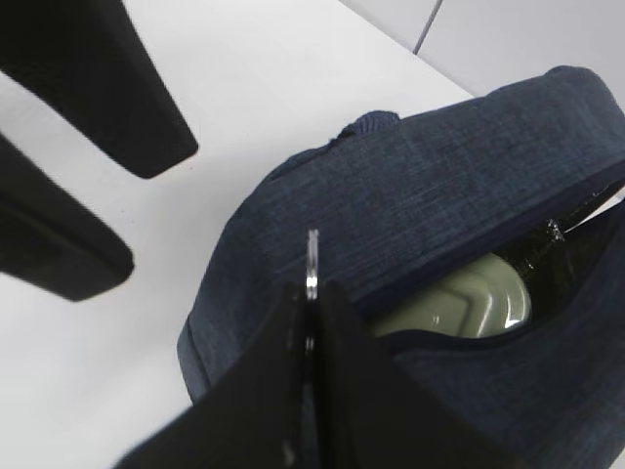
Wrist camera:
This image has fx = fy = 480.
Q: Give me the range from the camera to the spot at column 209, row 23. I need it in centimetres.
A: 45.0 cm
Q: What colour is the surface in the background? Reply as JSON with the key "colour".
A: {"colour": "white"}
Q: Which one is closer up, the lunch bag at column 470, row 186 or the spot at column 487, row 68?
A: the lunch bag at column 470, row 186
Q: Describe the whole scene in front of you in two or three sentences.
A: A dark navy fabric bag lies open on a pale, whitish surface, and a rounded, pale green object is visible inside it. Dark gripper parts reach into view from the left side and from the bottom.
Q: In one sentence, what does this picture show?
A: It shows an open dark navy fabric bag with a pale green object inside, seen past the dark parts of a gripper.
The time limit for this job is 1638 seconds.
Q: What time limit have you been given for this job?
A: The time limit for this job is 1638 seconds.
